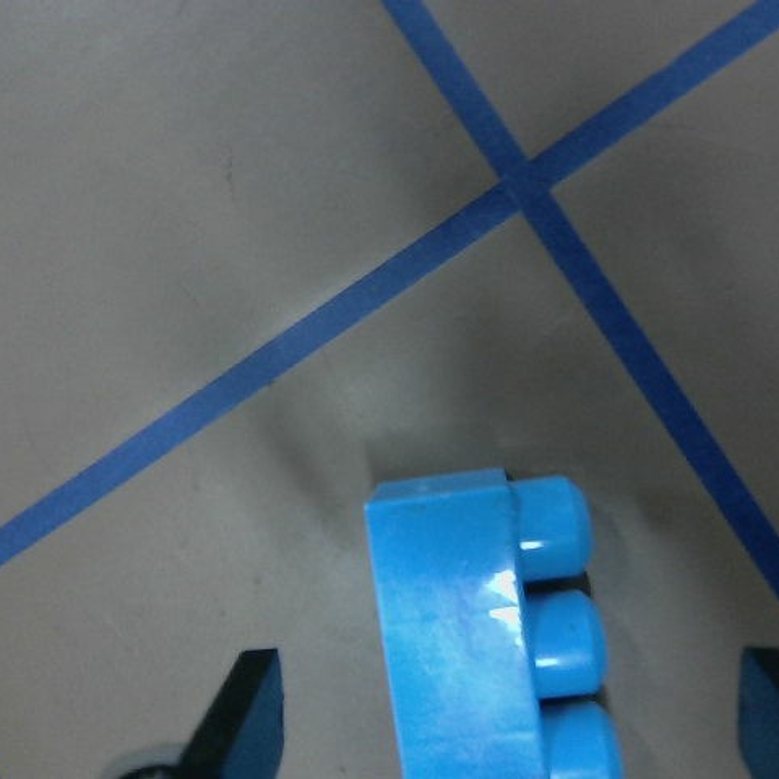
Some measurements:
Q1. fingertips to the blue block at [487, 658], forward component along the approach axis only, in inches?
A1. Estimated 1.2 in.

